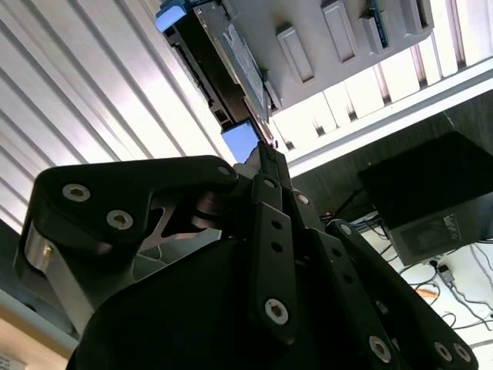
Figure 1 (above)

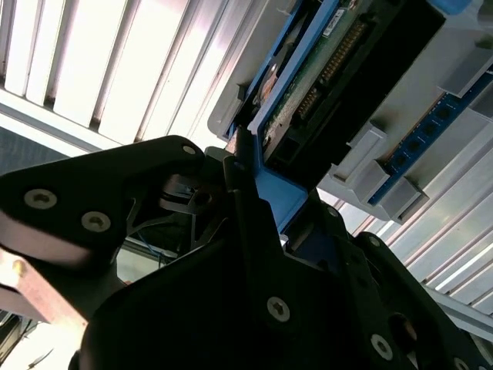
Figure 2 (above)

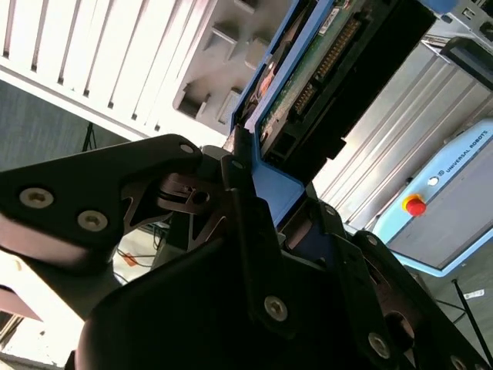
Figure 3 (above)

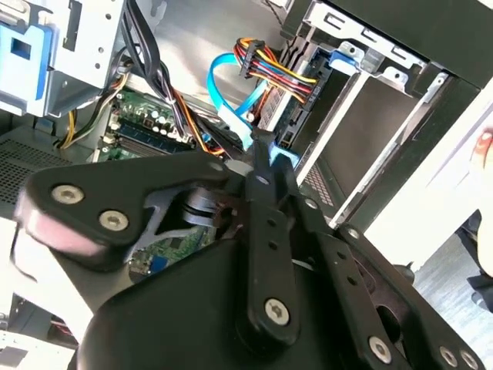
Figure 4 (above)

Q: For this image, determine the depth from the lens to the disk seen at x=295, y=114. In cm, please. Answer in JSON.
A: {"estimate_cm": 21.9}
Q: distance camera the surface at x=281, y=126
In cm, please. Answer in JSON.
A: {"estimate_cm": 22.9}
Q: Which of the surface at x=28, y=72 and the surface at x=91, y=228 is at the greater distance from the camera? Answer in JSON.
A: {"estimate": "surface at x=28, y=72"}
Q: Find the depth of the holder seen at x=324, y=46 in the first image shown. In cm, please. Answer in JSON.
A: {"estimate_cm": 30.0}
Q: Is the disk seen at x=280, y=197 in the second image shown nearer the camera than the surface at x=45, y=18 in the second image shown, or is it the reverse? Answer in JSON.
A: {"estimate": "disk seen at x=280, y=197 in the second image shown"}
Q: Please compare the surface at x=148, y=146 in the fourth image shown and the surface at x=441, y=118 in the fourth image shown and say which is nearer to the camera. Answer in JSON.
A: {"estimate": "surface at x=441, y=118 in the fourth image shown"}
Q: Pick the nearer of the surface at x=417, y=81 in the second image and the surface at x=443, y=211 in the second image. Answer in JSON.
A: {"estimate": "surface at x=417, y=81 in the second image"}
